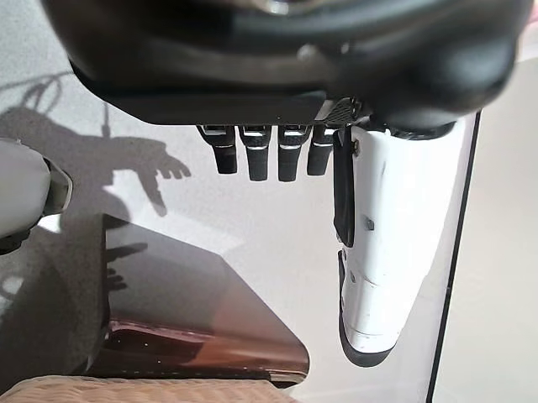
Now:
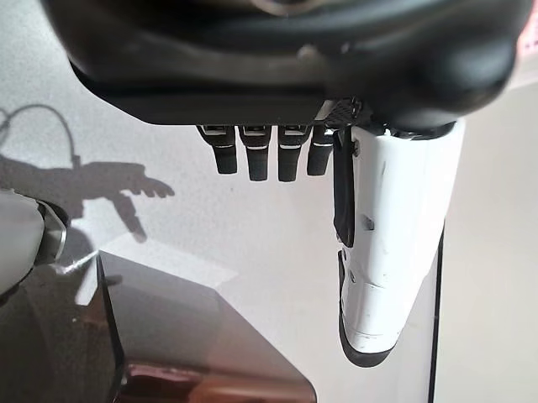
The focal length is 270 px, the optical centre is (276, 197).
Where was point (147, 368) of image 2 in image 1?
[131, 325]
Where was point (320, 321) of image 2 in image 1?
[329, 291]
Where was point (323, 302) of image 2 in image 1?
[332, 272]
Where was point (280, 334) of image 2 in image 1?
[288, 301]
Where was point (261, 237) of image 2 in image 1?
[269, 206]
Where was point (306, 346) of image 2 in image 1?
[314, 313]
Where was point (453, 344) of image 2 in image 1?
[466, 318]
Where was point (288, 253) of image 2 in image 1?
[297, 222]
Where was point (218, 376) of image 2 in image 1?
[208, 336]
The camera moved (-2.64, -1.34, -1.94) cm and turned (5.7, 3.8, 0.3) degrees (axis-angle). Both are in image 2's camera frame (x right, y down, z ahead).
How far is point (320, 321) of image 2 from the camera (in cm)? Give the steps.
Same point in image 1: (329, 291)
Lens distortion: small
Corrected for the turn = (329, 291) rotated by (-5.7, -3.8, -0.3) degrees = (313, 321)
Disparity in x = 313 - 320 = -7 px, too small to triangulate
Depth by eye ≈ 88.6 cm
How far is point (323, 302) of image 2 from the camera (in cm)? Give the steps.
Same point in image 1: (332, 272)
Lens distortion: small
Corrected for the turn = (332, 272) rotated by (-5.7, -3.8, -0.3) degrees = (316, 301)
Disparity in x = 316 - 323 = -7 px, too small to triangulate
Depth by eye ≈ 89.9 cm
